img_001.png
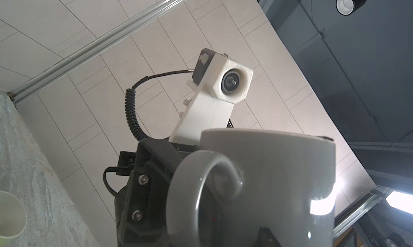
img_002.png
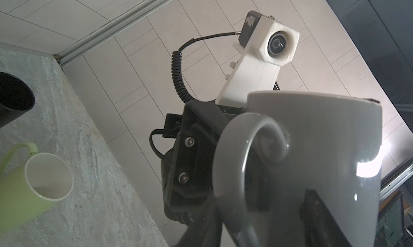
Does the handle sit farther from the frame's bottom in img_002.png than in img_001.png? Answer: Yes
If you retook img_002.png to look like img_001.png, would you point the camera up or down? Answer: Up
